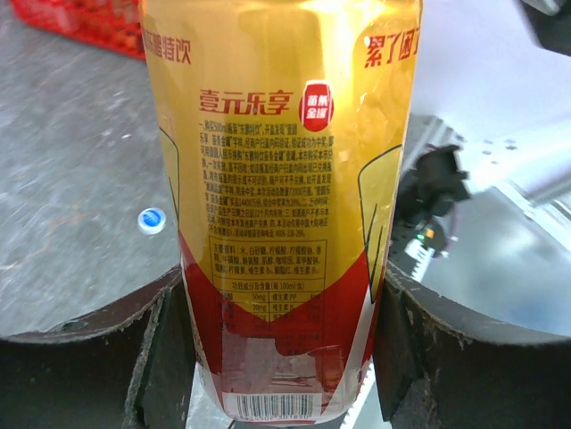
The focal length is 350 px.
What's the distance from my viewpoint to the point at column 119, row 183? Reply in plain English.
Answer:
Judging by eye, the point at column 119, row 183 is 0.457 m from the camera.
Please determine how far apart the point at column 335, row 29 and the point at column 497, row 194 are. Reply in plain English.
Answer:
Taking depth into account, the point at column 335, row 29 and the point at column 497, row 194 are 0.826 m apart.
Camera distance of the point at column 521, row 138? Reply in plain English.
Answer:
The z-distance from the camera to the point at column 521, row 138 is 0.459 m.
distance from camera to the point at column 92, row 208? Reply in plain English.
Answer:
From the viewpoint of this photo, the point at column 92, row 208 is 0.431 m away.
The point at column 182, row 307 — depth? Reply in plain English.
Answer:
The point at column 182, row 307 lies at roughly 0.115 m from the camera.
Which is the far one, the point at column 497, row 194 or the point at column 335, row 29? Reply in plain English.
Answer:
Measured from the camera, the farther of the point at column 497, row 194 and the point at column 335, row 29 is the point at column 497, row 194.
